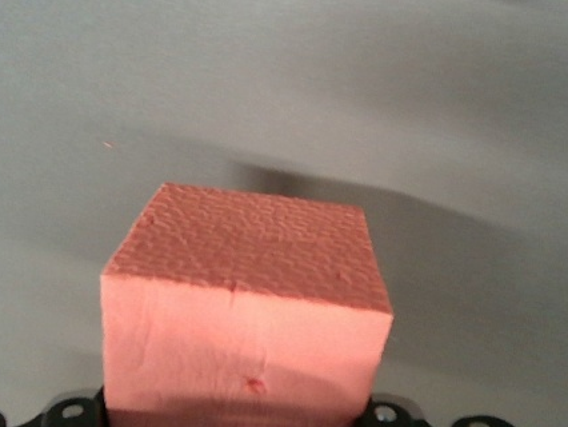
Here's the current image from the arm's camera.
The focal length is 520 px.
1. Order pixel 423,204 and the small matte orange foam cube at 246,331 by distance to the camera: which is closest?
That's the small matte orange foam cube at 246,331.
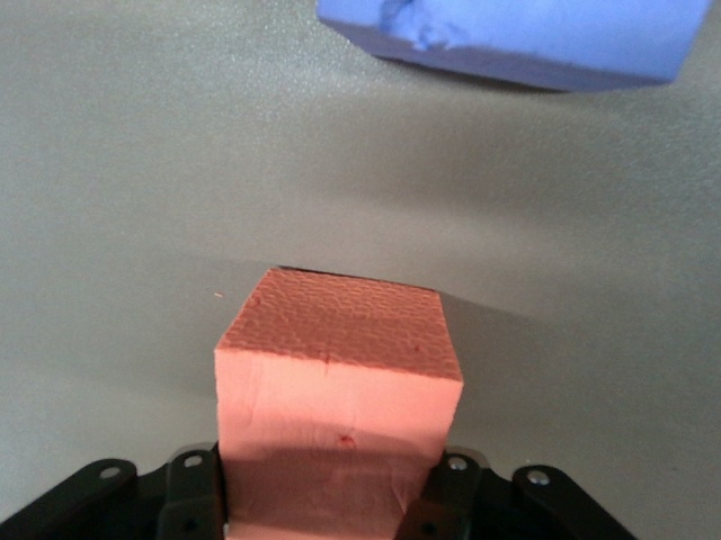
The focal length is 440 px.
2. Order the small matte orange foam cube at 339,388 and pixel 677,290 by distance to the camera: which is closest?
That's the small matte orange foam cube at 339,388.
